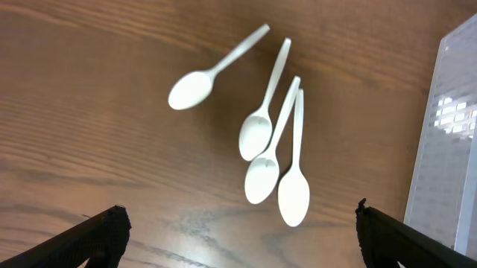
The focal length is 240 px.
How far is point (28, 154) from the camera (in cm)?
29.1
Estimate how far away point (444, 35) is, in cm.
33.7
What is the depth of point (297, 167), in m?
0.30
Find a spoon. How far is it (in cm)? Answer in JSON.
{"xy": [256, 131], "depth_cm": 30.1}
